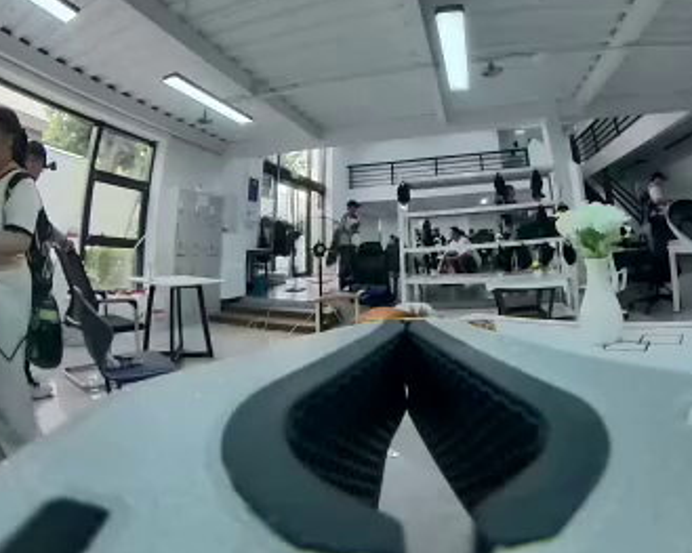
Distance, the point at <263, 89> to the point at <615, 24>?
(A) 12.5 feet
(B) 19.7 feet
(A)
Distance of the point at <596, 146> from the lens?
(A) 25.2 feet
(B) 12.6 feet
(B)
From where this photo was taken, how far away is the point at <234, 318>?
(A) 15.8 feet
(B) 34.7 feet
(A)
